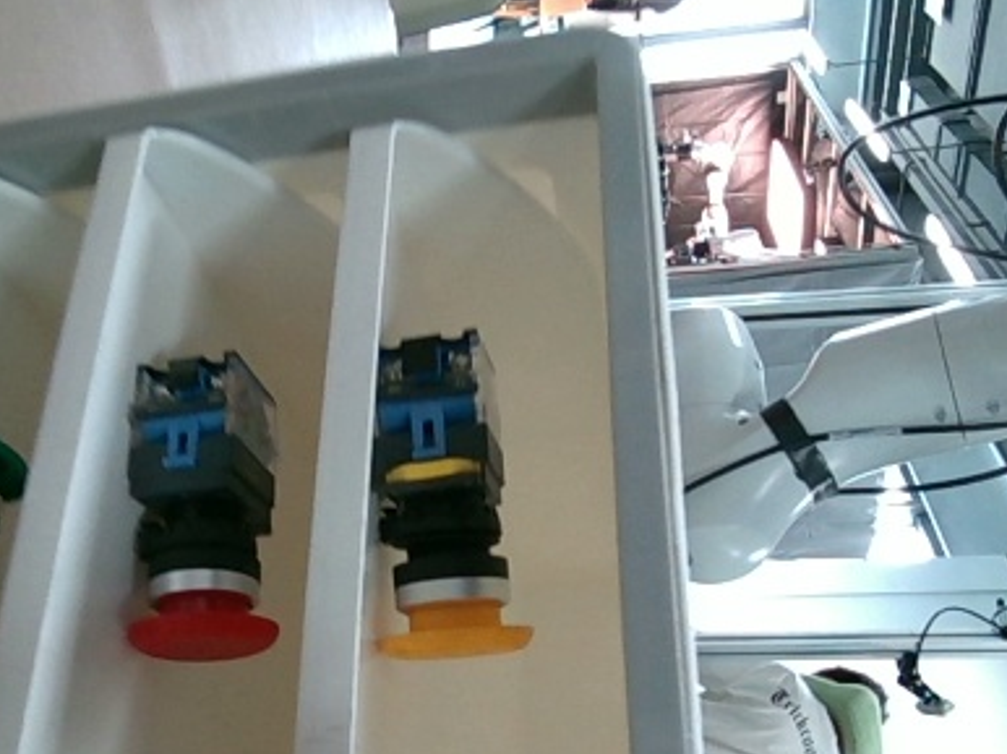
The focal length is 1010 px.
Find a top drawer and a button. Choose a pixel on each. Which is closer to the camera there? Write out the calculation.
Top drawer: at (619, 543), depth: about 19.3 cm
Button: at (444, 517), depth: about 23.2 cm
Comparison: 19.3 < 23.2
Answer: top drawer
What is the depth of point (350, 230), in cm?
24.5
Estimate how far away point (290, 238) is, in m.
0.286
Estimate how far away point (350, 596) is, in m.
0.208
